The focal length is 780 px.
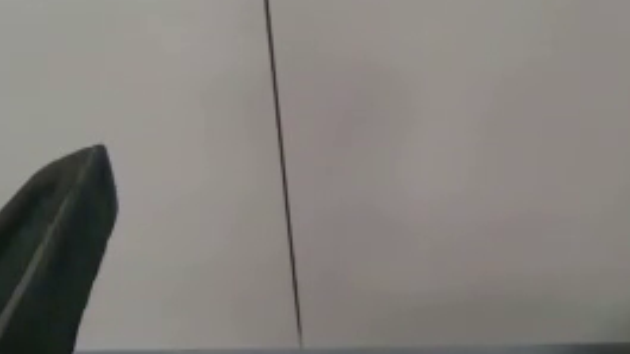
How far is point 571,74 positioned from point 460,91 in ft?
0.221

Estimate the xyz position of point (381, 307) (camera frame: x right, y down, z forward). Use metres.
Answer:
(0.054, 0.104, 0.611)

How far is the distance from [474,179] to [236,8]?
0.193m

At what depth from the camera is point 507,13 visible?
439 millimetres

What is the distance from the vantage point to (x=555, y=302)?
0.606 m

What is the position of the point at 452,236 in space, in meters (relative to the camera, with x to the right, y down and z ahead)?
(0.099, 0.043, 0.547)

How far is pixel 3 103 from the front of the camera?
49.3 cm

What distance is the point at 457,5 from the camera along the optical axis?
1.435 ft

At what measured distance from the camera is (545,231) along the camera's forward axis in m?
0.543

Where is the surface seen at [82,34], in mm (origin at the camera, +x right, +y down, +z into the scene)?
(-134, -82, 459)

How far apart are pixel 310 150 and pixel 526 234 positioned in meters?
0.170

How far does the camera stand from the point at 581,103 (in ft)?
1.558

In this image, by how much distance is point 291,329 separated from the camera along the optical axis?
64.2 cm

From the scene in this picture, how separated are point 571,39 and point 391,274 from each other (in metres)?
0.224

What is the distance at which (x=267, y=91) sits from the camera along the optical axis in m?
0.476

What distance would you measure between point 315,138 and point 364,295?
16.3 cm

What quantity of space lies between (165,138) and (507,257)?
25.8 centimetres

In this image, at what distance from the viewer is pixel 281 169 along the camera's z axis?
1.683ft
